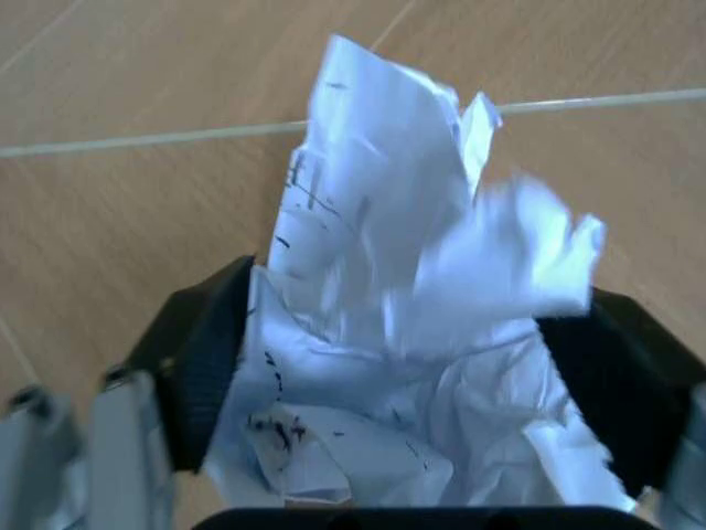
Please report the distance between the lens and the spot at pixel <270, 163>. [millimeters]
171 millimeters

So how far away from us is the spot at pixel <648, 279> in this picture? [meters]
0.151 meters

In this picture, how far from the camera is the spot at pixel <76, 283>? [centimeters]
15.8 centimeters

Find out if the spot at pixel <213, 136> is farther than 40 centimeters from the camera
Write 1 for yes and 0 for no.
0

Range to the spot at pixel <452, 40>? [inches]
7.3 inches

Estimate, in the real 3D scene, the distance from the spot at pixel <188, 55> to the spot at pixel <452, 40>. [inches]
5.5 inches

